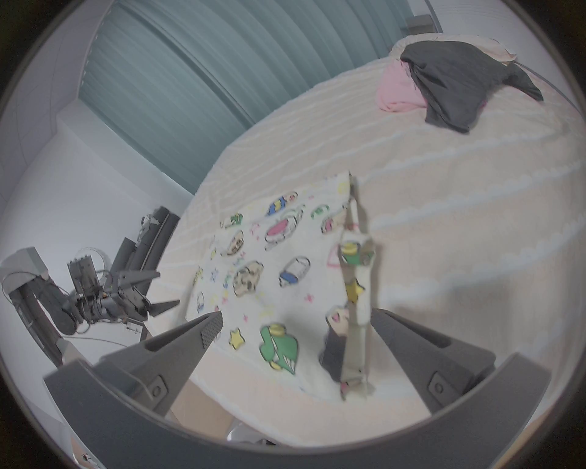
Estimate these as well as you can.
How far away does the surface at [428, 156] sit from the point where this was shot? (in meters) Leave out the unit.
0.153

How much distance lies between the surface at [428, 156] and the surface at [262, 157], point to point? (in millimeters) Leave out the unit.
454

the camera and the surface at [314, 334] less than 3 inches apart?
no

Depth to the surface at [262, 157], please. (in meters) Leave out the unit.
0.482

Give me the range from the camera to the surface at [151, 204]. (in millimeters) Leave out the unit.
1770

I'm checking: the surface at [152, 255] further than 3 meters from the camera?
no

